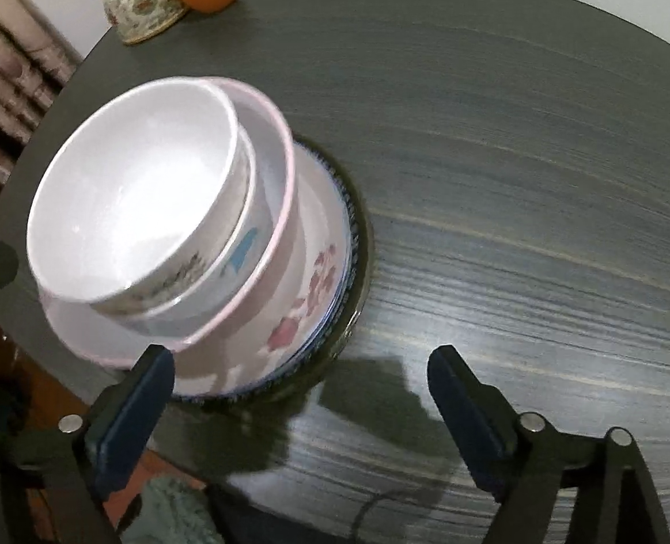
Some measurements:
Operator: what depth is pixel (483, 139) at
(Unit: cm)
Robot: 24.5
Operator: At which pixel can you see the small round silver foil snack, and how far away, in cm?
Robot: not in this picture
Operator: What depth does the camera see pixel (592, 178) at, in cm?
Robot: 22.4
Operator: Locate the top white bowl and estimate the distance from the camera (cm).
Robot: (135, 196), 16.3 centimeters
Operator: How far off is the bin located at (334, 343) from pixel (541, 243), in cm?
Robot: not in the image
